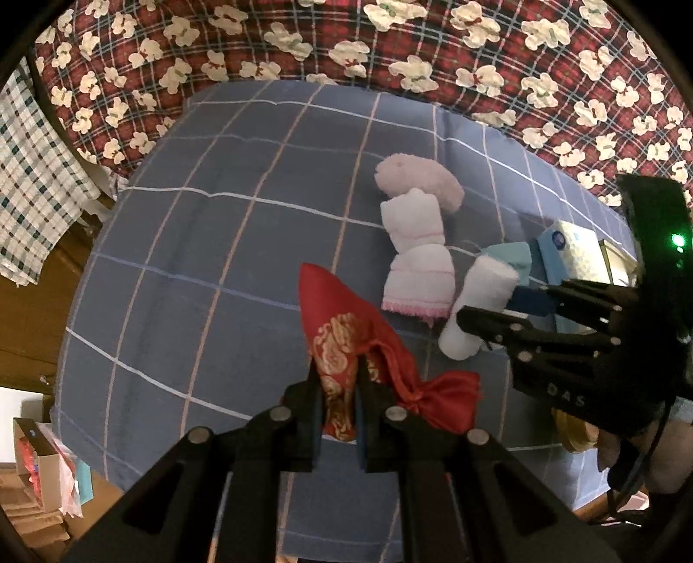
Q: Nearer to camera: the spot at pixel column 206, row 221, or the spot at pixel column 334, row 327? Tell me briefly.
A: Going with the spot at pixel column 334, row 327.
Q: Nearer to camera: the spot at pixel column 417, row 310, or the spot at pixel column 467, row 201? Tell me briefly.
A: Going with the spot at pixel column 417, row 310.
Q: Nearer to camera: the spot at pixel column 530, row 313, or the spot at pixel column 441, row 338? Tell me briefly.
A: Going with the spot at pixel column 530, row 313.
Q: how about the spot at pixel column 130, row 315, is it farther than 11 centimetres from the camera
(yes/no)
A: yes
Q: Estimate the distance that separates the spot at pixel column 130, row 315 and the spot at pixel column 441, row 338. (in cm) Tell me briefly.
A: About 26.6 centimetres apart.
